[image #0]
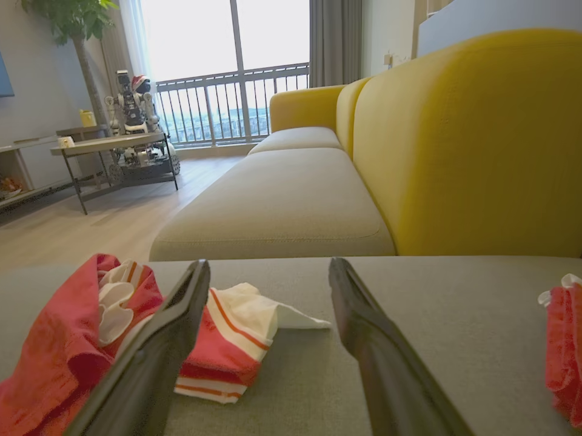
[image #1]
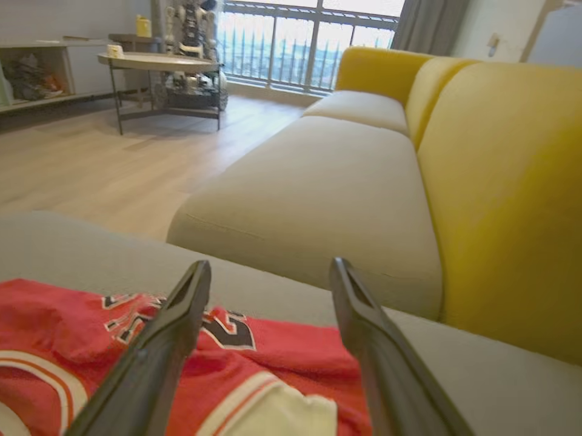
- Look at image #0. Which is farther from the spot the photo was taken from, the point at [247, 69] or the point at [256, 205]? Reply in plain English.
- The point at [247, 69] lies farther out.
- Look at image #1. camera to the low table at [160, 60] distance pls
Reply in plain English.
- 1.709 meters or so.
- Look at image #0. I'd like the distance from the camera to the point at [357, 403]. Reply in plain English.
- Estimated at 0.230 meters.
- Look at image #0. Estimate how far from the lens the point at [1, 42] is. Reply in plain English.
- The camera is 1.936 meters from the point at [1, 42].
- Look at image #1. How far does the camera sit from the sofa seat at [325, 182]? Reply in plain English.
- The sofa seat at [325, 182] sits about 0.758 meters away.
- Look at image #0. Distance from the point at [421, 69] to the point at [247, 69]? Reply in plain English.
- ~2.896 meters
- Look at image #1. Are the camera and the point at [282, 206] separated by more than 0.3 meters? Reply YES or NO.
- YES
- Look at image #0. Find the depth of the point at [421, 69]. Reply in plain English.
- Roughly 0.559 meters.
